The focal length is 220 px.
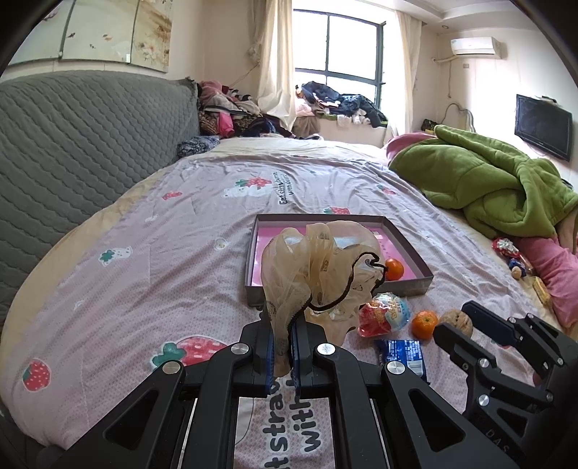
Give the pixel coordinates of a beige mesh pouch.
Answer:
[318, 267]

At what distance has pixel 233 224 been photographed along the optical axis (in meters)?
0.482

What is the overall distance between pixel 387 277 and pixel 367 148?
57.85 inches

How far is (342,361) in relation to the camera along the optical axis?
7.1 centimetres

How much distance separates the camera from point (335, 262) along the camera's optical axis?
0.112m

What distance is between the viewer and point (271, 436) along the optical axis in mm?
157

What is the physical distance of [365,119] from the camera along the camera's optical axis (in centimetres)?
252.1

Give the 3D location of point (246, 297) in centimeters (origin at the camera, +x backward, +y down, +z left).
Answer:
(-30.8, 7.1, 5.5)

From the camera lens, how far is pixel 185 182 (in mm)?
709

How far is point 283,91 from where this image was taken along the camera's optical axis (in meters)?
2.128

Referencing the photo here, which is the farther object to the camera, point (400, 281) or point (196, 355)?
point (400, 281)

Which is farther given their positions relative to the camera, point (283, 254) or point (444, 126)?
point (444, 126)

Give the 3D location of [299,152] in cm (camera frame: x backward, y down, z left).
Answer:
(-119.7, -54.5, -7.9)

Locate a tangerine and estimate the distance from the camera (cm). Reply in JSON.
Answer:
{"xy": [423, 324], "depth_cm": 24.3}

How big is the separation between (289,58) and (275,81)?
36.8 cm

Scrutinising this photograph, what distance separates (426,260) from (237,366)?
458mm

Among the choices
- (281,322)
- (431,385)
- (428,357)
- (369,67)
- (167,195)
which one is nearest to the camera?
(281,322)

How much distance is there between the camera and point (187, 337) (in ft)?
0.811

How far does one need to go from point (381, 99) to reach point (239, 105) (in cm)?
252.4
